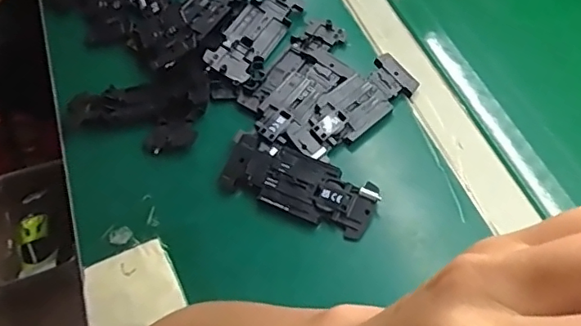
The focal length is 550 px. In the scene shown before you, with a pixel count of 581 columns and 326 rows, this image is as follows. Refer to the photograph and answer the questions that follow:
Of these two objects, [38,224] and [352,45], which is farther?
[38,224]

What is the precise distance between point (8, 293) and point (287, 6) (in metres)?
0.45

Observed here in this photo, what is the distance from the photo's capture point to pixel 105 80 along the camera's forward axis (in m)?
0.53

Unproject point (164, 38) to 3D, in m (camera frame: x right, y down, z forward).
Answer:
(-0.116, -0.118, 0.525)

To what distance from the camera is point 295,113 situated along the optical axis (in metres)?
0.49

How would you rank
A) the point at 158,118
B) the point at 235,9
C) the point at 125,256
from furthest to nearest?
1. the point at 235,9
2. the point at 158,118
3. the point at 125,256

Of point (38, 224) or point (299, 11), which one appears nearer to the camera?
point (299, 11)

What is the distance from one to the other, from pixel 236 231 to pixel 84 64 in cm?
24.8

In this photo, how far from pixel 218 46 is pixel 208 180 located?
0.13 m

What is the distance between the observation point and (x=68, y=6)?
0.60m

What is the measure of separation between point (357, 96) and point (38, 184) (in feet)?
1.53

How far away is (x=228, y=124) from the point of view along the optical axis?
49.9cm

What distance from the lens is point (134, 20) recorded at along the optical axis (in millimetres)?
570

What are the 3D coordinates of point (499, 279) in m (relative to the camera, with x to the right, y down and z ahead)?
(0.046, 0.025, 0.117)

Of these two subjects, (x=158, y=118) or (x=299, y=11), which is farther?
(x=299, y=11)

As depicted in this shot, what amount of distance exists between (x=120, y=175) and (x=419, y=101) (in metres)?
0.27

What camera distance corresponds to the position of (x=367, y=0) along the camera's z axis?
22.26 inches

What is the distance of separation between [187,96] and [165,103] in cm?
2.0

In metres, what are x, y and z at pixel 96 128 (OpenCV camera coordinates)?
(-0.169, -0.032, 0.510)

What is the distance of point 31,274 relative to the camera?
686 mm

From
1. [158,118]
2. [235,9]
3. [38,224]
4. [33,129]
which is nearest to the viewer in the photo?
[158,118]

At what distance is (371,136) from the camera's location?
487 millimetres

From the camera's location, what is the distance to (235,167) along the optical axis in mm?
465
